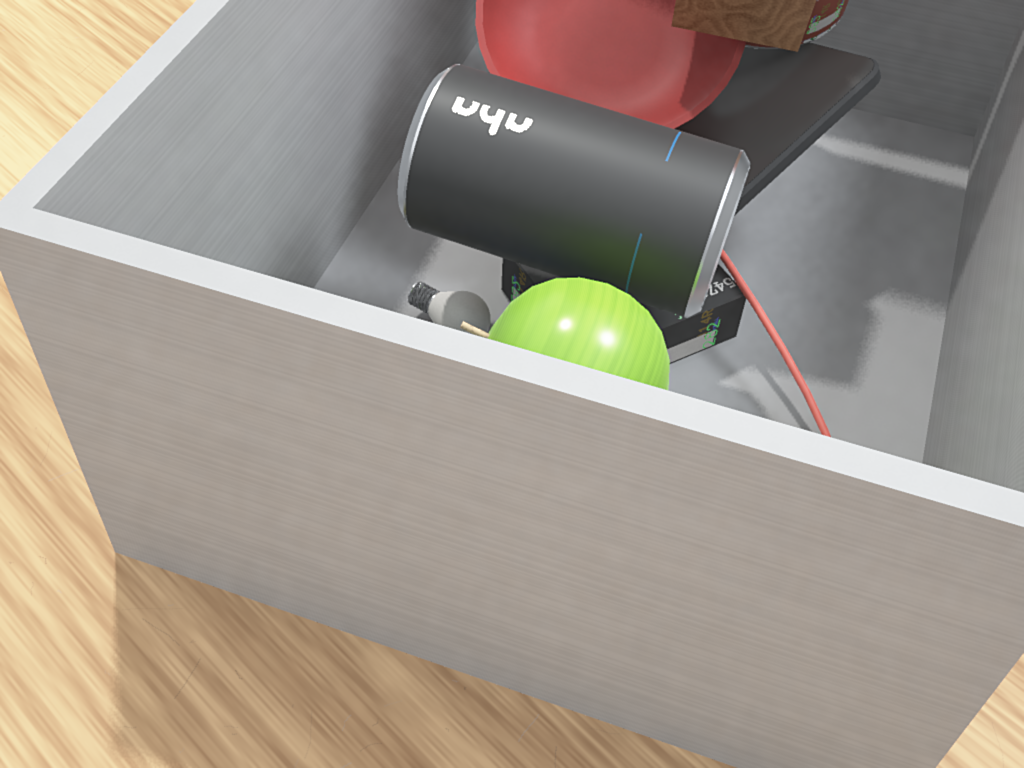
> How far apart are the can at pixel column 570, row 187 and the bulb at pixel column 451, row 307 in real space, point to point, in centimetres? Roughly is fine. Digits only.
11
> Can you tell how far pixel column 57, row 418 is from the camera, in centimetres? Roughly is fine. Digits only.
50
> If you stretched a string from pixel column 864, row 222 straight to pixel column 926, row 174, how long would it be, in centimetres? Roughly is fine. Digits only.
6
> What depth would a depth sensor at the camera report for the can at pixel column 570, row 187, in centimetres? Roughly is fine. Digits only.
42
